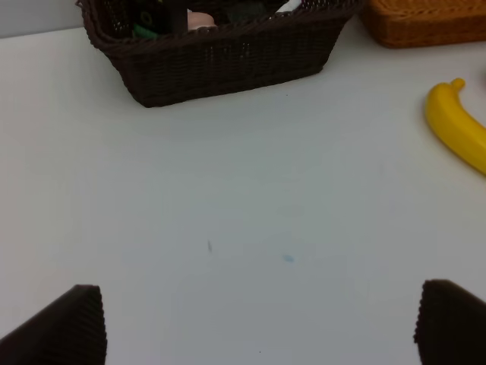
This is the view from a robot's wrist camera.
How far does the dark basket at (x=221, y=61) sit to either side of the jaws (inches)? 1.1 inches to the left.
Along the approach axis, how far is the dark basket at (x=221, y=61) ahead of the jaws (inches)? 14.7 inches.
